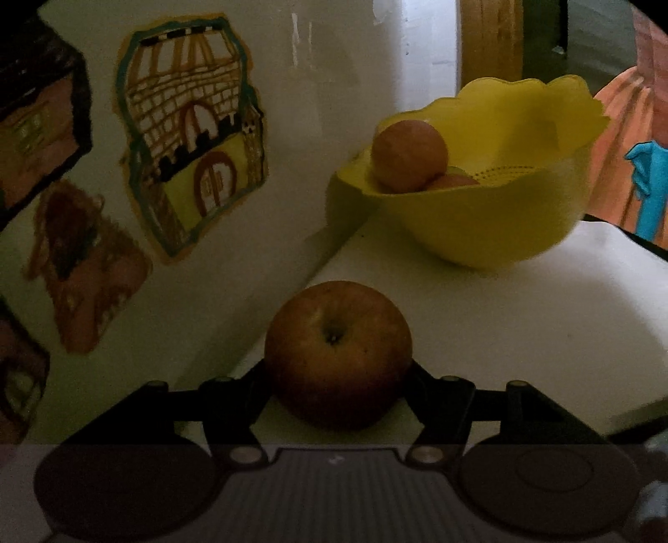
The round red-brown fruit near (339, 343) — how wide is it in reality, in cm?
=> Approximately 6.1 cm.
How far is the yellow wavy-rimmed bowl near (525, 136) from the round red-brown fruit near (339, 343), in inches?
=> Close to 10.5 in.
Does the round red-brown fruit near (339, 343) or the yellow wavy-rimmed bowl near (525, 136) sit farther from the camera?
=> That would be the yellow wavy-rimmed bowl.
